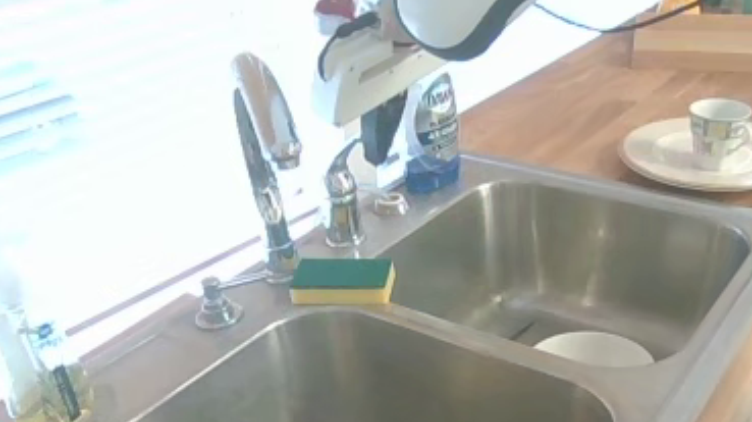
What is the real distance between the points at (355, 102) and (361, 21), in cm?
7.4
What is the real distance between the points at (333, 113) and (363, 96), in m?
0.039
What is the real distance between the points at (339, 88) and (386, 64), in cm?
6.7
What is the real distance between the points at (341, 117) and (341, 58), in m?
0.058
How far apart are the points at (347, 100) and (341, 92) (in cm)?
1.6
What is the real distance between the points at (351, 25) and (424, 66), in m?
0.126
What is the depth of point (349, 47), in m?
0.714
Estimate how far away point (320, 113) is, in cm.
74.5
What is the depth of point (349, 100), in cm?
74.4
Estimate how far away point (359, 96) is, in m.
0.754
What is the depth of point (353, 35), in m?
0.716
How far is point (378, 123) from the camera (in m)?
0.829
